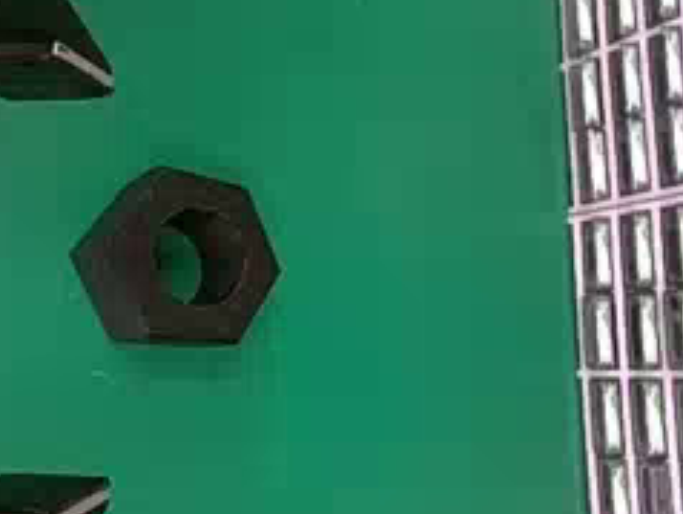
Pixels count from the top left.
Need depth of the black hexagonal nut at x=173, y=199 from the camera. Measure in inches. 12.0
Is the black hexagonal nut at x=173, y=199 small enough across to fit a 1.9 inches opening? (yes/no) no
